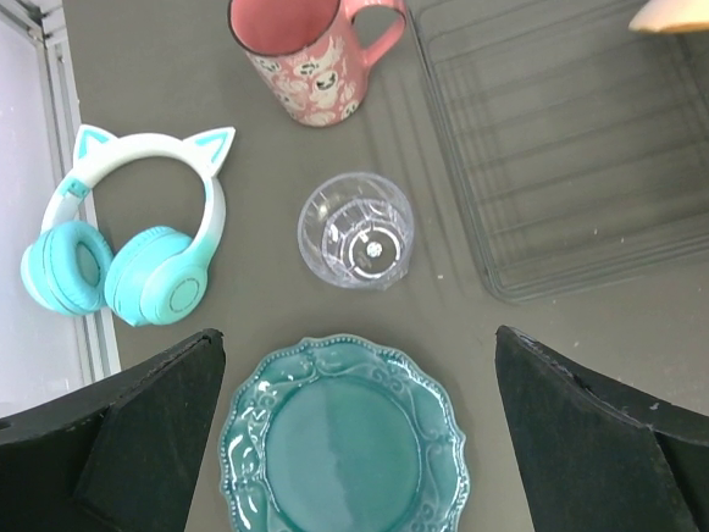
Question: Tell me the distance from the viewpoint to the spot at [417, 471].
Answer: around 37.3cm

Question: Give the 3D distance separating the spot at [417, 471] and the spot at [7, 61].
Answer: around 62.2cm

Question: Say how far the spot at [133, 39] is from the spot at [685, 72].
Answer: around 53.9cm

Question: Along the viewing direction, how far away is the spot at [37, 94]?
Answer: around 57.4cm

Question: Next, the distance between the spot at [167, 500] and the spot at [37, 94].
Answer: around 63.5cm

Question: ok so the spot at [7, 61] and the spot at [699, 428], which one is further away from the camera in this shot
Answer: the spot at [7, 61]

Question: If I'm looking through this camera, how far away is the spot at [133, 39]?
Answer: around 52.3cm

